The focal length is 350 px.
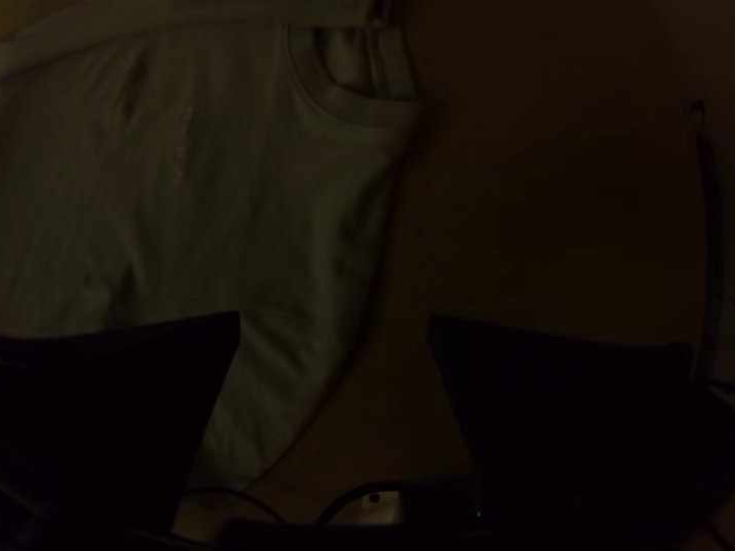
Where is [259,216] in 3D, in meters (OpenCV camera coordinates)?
(-0.068, -0.037, 0.213)

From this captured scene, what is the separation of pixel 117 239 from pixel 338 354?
0.184 m

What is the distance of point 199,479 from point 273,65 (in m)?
0.317

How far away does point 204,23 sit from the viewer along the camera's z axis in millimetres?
203

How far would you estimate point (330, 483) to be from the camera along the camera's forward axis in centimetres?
22.2

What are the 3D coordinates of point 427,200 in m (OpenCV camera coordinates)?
(0.037, -0.046, 0.212)

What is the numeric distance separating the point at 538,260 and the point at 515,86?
12.3 centimetres

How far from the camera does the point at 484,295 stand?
0.704ft

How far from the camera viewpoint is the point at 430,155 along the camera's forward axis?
0.691 feet

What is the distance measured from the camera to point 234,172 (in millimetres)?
211

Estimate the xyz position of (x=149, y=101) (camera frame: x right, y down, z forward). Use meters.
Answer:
(-0.169, -0.132, 0.209)

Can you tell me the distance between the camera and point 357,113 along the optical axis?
20.0 centimetres

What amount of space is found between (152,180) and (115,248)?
61 millimetres

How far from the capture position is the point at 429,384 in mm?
218

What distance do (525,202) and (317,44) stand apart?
17.9cm

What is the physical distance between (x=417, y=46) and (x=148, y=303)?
0.267 meters

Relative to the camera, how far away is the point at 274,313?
216mm

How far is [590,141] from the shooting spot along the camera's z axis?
208mm
